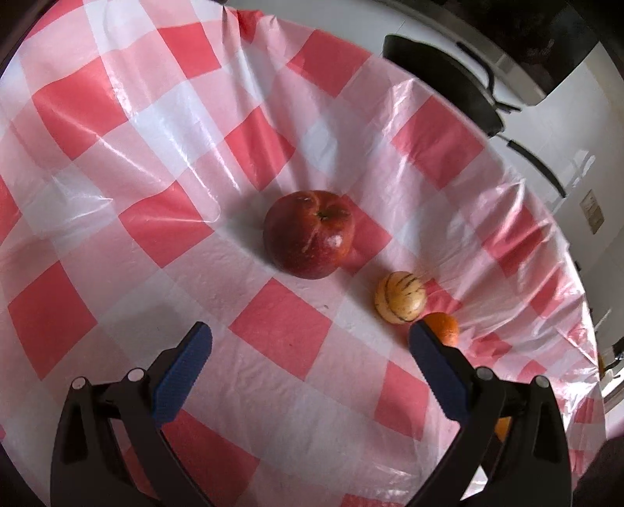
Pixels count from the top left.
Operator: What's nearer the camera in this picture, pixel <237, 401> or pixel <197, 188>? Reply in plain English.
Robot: Pixel <237, 401> is closer to the camera.
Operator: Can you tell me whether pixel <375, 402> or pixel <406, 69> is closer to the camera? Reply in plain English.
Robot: Closer: pixel <375, 402>
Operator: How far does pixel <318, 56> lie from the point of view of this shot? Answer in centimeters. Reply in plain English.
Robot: That's 14.3 centimetres.
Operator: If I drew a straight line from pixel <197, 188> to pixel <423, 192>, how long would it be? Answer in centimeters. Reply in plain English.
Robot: That's roughly 17.1 centimetres.
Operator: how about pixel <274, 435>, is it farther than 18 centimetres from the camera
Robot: No
